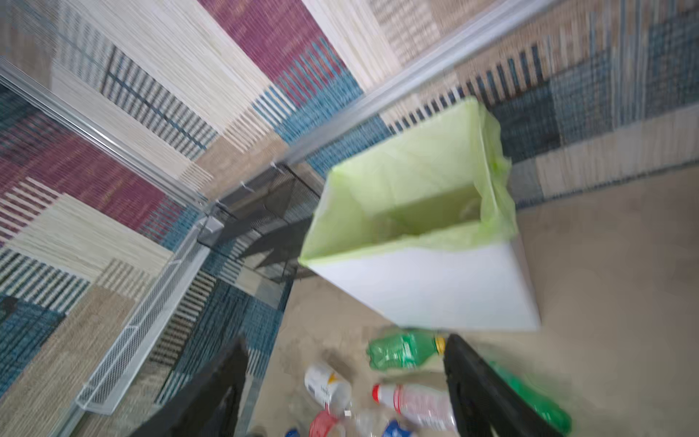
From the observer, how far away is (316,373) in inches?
22.22

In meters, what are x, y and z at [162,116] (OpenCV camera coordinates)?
(-0.420, -0.214, 0.563)

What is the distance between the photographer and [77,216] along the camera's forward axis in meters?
0.587

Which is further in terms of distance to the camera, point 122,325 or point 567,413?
point 122,325

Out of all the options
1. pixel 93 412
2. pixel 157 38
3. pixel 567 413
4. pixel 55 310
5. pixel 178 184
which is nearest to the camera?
pixel 567 413

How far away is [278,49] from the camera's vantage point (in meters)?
0.413

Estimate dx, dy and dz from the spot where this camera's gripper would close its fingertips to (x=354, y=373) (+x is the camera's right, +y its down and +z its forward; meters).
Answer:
(0.023, 0.295, 0.484)

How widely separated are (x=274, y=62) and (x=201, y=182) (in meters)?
0.451

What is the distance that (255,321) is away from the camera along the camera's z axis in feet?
2.813

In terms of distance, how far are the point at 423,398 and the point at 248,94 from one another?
24.06 inches

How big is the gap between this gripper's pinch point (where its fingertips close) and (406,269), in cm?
25.6

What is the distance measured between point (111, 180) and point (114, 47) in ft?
1.126

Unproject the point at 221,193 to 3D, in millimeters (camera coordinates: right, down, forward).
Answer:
(-376, -64, 746)

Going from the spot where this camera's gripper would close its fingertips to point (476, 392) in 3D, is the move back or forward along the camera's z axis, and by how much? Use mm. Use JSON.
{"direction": "back", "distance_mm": 21}

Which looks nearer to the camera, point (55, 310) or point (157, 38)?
point (157, 38)

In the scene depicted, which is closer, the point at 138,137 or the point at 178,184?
the point at 138,137

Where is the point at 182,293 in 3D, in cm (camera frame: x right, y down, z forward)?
(-41.9, 18.7, 63.1)

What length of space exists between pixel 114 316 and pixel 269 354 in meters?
0.462

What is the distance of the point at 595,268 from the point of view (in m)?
0.413

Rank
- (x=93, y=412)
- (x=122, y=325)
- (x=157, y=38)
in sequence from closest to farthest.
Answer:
1. (x=157, y=38)
2. (x=93, y=412)
3. (x=122, y=325)

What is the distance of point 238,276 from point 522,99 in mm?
883

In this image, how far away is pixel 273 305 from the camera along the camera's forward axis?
36.40 inches

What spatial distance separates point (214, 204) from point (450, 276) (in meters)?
0.679

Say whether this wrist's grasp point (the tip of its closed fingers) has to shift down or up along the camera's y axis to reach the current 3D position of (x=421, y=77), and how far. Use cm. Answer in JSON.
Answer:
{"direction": "up", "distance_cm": 25.3}

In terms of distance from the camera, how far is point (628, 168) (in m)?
0.449

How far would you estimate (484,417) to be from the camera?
71 millimetres

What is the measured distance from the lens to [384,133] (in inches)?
19.97
